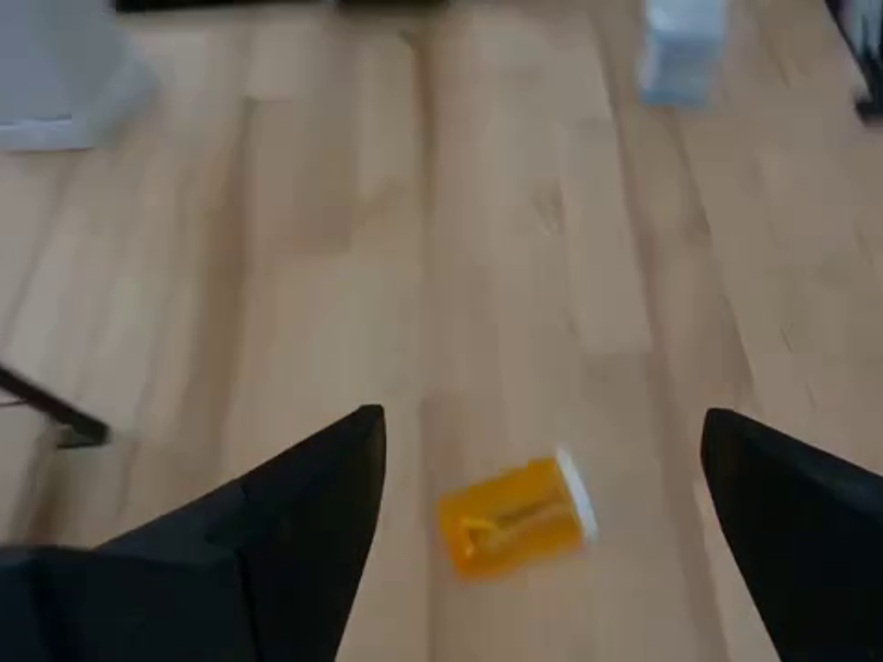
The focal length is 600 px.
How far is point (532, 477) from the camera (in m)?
0.278
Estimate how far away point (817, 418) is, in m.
0.325
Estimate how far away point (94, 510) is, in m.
0.311
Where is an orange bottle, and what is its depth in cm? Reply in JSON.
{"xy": [514, 512], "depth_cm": 27.1}
